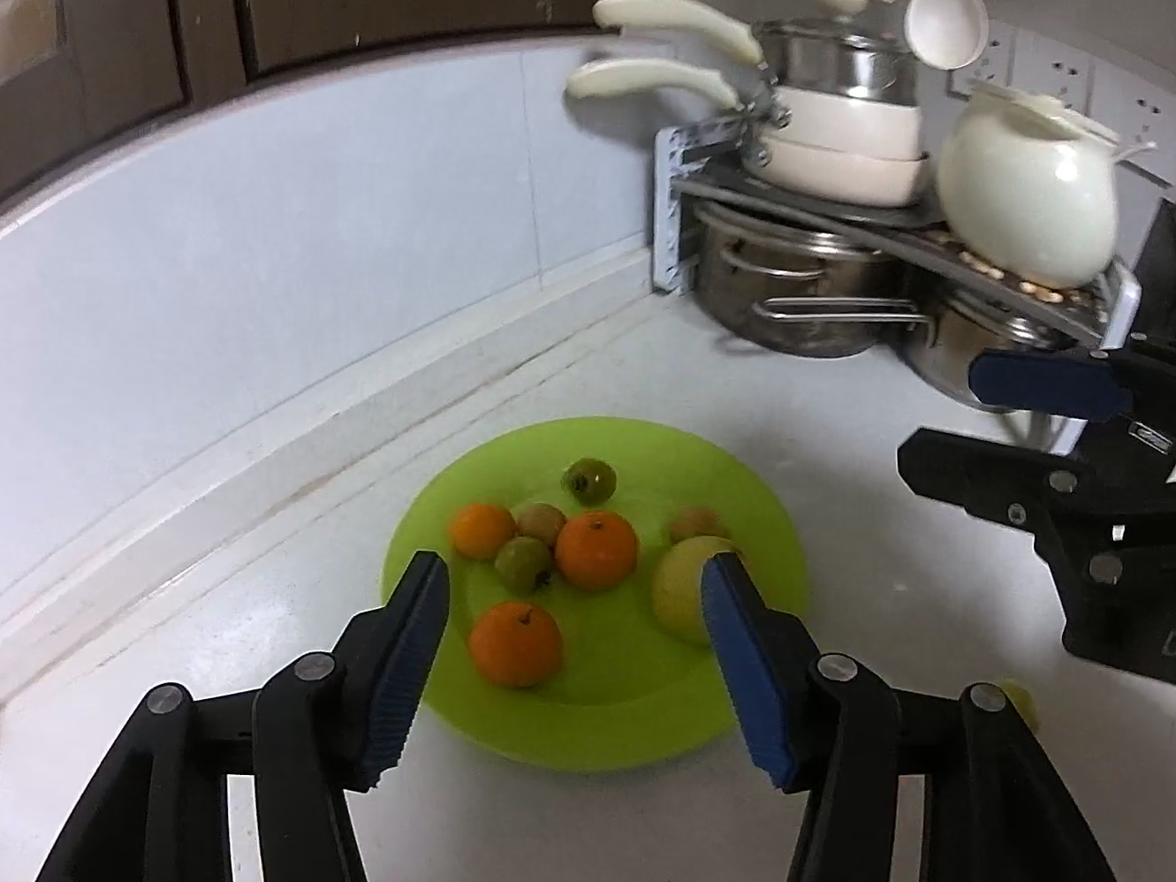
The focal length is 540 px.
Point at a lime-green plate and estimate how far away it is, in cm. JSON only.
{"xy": [637, 695], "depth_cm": 22.5}
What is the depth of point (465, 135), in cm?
32.6
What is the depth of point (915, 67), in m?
0.306
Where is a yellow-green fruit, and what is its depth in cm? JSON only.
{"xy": [677, 607], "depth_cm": 22.7}
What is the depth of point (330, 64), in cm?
28.3
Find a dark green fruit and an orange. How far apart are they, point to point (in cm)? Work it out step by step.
Dark green fruit: pixel (588, 480), depth ≈ 30.4 cm
Orange: pixel (598, 548), depth ≈ 25.7 cm
Offset across the image ≈ 2.9 cm
Depth offset = 30.4 − 25.7 = 4.7 cm
Distance = √(offset across the image² + depth offset²) = √(2.9² + 4.7²) = 5.5 cm
